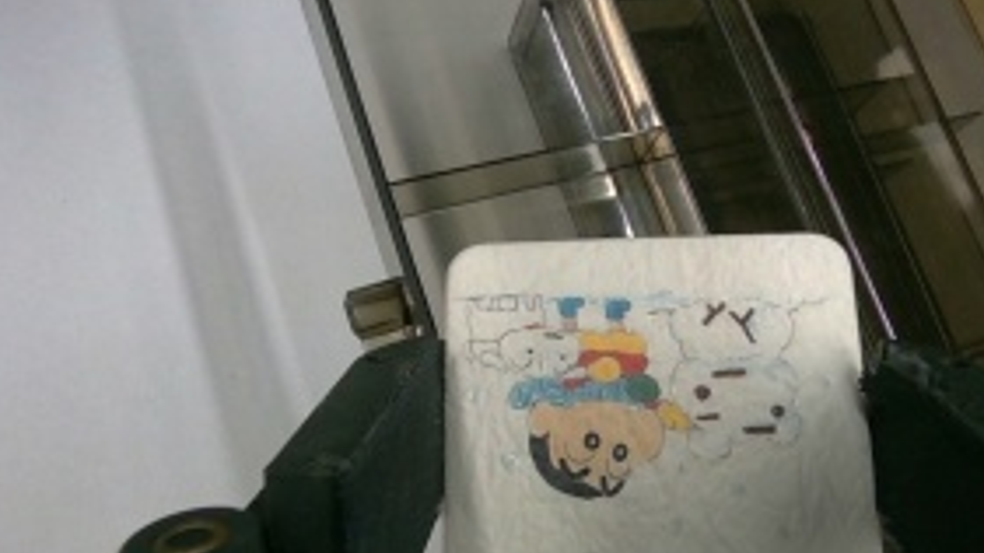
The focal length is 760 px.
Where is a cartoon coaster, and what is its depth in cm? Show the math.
Pixel: (667, 533)
Endpoints: (451, 458), (867, 445)
Span in the image = sqrt((867 - 451)^2 + (458 - 445)^2) = 416 px
Real span ≈ 5.0 cm
Distance = focal length * real span / span in the image = 760 * 5.0 / 416 = 9.1 cm
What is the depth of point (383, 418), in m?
0.074
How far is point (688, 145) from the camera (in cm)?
17.9
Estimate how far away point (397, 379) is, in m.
0.081
